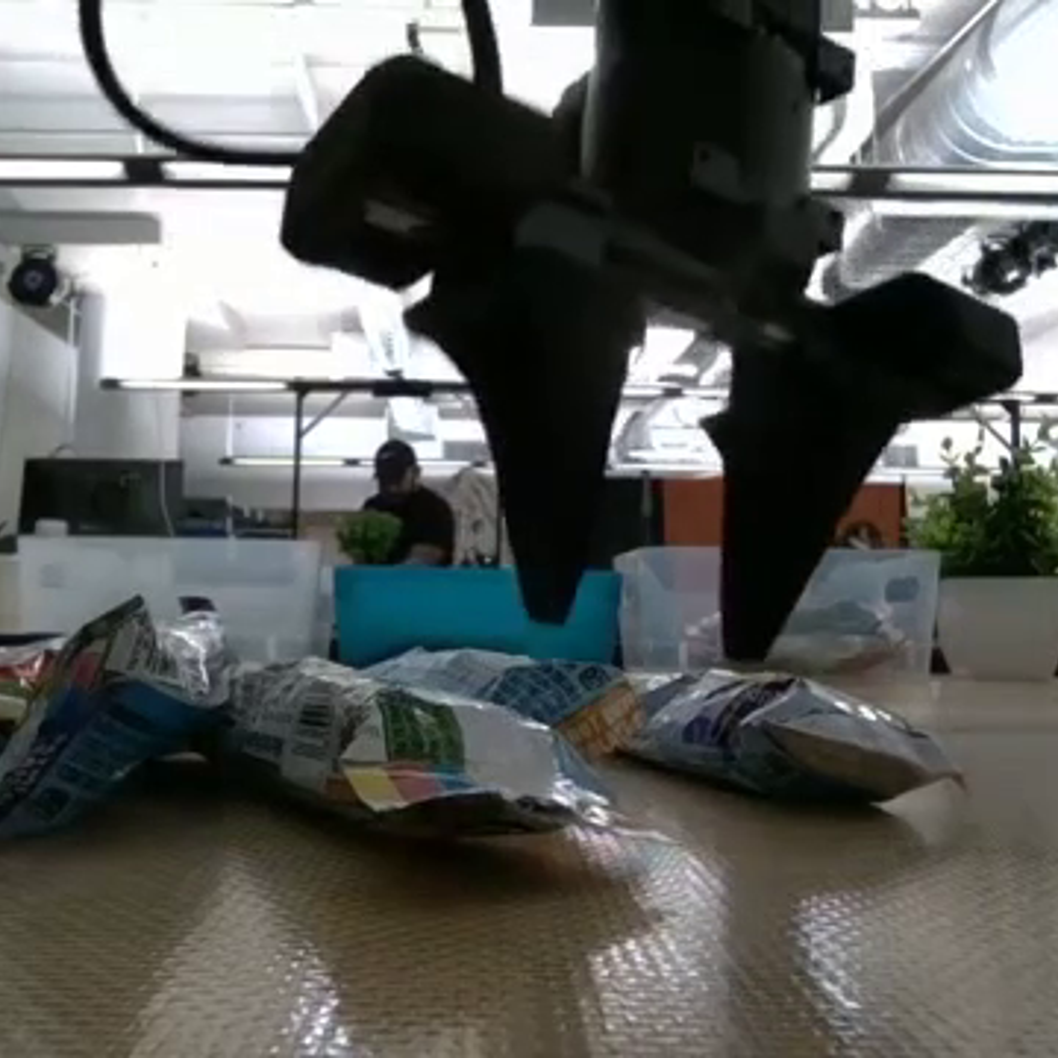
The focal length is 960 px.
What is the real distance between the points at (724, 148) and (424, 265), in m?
0.07
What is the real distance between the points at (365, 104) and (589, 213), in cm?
5.0
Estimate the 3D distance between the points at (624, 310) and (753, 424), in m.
0.08
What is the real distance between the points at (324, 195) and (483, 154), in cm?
3.6
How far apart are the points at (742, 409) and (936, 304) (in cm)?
5.3
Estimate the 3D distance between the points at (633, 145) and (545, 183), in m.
0.05
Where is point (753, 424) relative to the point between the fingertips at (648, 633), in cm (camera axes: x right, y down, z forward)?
3.4, -5.2, 2.9
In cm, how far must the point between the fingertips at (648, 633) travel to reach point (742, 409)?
7.4
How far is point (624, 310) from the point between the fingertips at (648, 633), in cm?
7.7
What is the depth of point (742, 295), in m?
0.23
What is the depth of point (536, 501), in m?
0.21
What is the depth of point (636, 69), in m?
0.22
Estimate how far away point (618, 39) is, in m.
0.23
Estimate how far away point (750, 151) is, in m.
0.21
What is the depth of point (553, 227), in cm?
19.3
